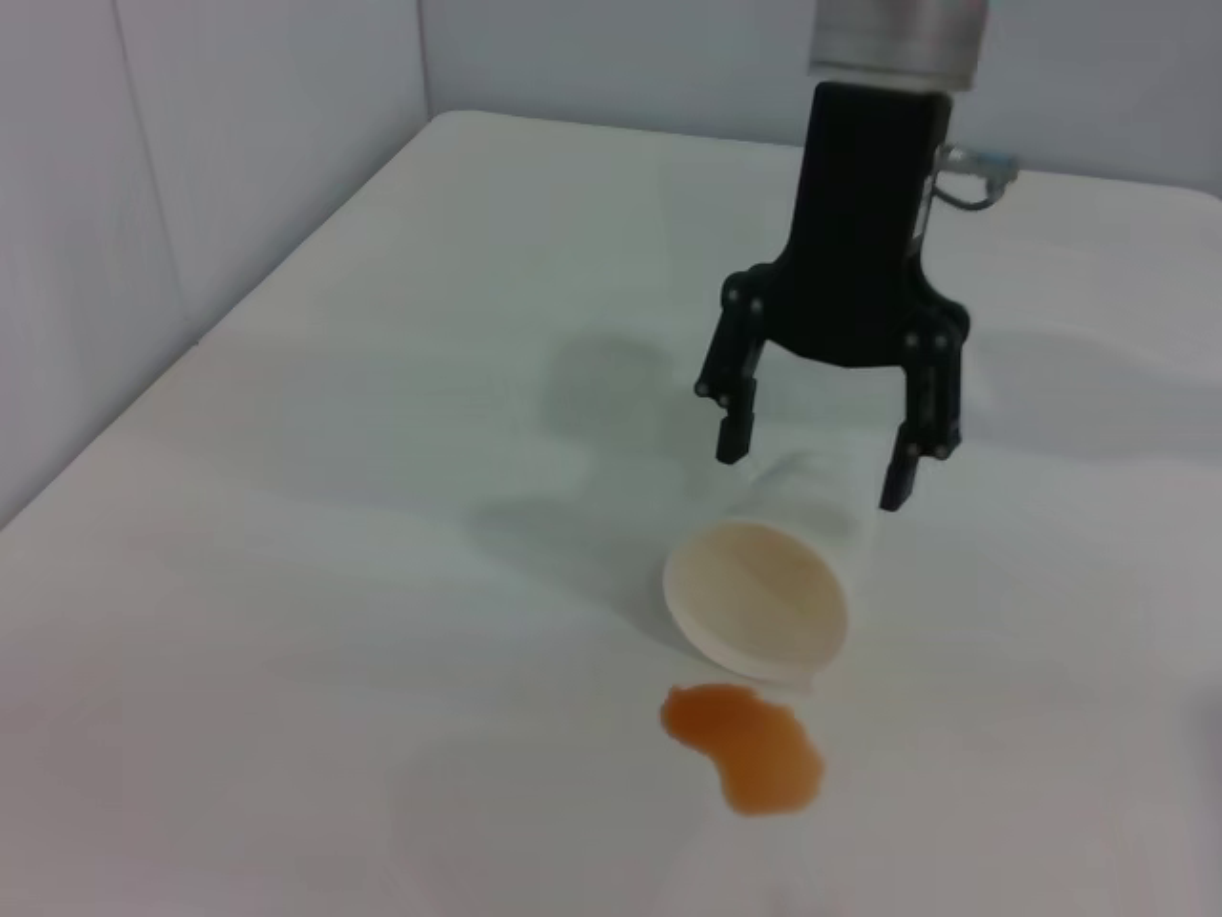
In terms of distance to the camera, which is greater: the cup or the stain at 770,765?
cup
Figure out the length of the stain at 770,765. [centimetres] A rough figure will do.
6
